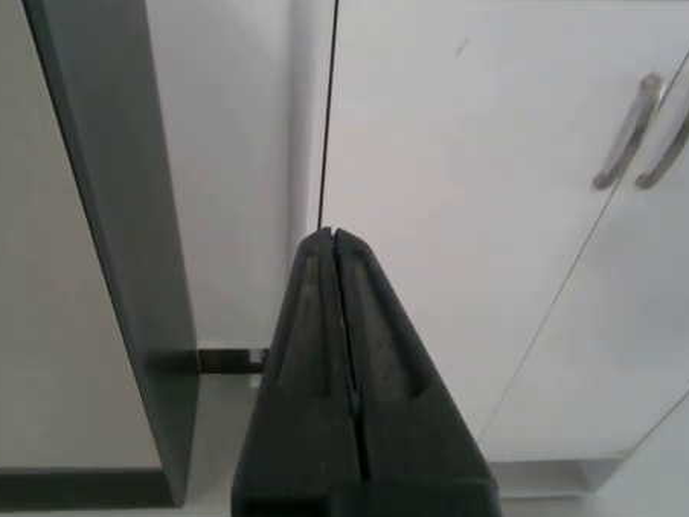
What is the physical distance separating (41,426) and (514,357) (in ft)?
2.05

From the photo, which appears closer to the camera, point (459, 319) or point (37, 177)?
point (37, 177)

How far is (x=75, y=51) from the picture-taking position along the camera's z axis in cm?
37.6

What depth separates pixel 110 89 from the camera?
45.9 cm

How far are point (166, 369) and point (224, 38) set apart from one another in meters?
0.46

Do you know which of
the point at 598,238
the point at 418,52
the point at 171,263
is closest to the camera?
the point at 418,52

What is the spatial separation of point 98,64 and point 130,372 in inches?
13.68

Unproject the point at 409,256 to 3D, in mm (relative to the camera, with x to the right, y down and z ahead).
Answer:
(62, -1, 504)

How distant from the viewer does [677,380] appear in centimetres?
72.1

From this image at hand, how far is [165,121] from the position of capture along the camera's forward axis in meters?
0.68

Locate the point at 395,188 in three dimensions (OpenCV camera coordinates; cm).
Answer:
(4.3, -6.1, 44.6)

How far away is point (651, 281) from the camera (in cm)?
57.0

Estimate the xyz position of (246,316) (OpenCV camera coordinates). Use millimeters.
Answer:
(-192, 113, 952)

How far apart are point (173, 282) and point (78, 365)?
22.3 centimetres

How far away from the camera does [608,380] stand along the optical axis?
0.71 m

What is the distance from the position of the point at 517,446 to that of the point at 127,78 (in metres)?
0.76

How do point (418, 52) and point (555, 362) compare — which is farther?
point (555, 362)

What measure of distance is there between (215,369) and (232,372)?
36 mm

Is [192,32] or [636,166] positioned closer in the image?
[636,166]

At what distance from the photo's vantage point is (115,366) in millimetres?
562

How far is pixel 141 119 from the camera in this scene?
57.0 centimetres

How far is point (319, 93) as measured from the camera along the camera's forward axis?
384 mm

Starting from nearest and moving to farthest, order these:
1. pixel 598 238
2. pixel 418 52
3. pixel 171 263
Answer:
pixel 418 52, pixel 598 238, pixel 171 263
